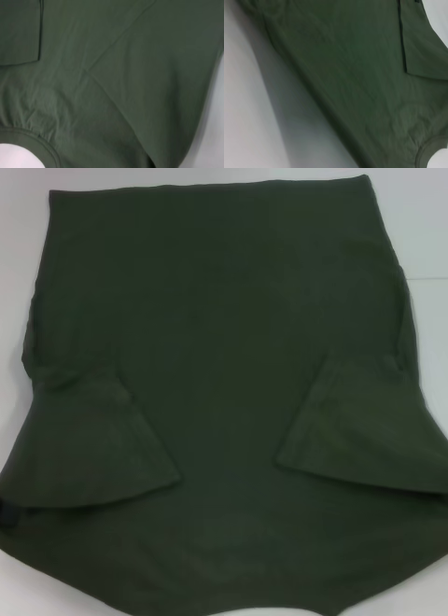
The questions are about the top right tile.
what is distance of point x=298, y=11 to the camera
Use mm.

about 286 millimetres

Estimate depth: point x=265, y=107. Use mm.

about 215 millimetres

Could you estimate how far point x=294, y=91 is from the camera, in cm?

about 24.2 centimetres

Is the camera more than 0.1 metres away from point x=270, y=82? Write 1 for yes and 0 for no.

1

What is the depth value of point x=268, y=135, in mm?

about 209 millimetres

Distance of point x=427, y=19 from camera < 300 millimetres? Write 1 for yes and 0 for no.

0

